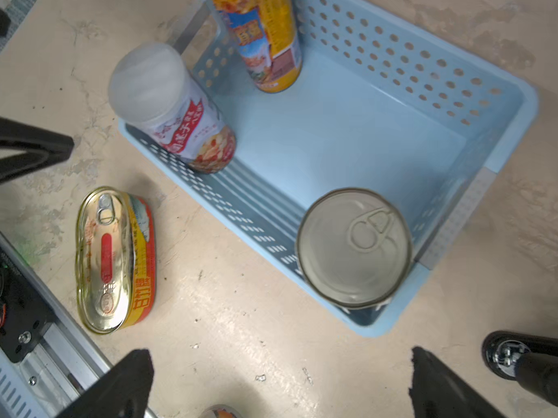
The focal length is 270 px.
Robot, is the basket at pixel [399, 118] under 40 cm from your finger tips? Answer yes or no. Yes.
